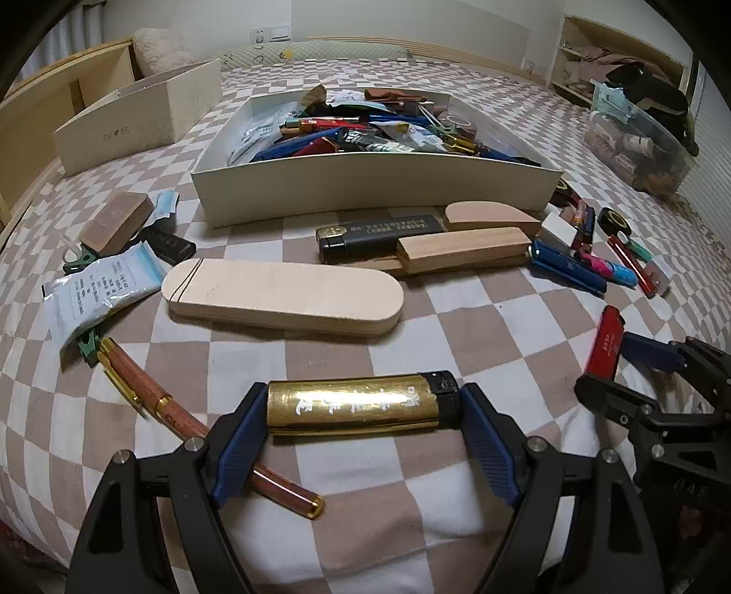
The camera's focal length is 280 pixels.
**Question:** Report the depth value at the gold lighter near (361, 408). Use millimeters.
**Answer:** 103 mm

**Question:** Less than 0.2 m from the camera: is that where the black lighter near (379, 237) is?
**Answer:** yes

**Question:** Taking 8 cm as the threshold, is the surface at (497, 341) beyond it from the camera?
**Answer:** yes

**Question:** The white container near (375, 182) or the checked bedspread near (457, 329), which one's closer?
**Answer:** the checked bedspread

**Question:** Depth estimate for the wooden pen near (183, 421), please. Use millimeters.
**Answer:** 92 mm

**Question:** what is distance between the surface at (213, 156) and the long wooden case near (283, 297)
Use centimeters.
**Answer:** 16.6 cm

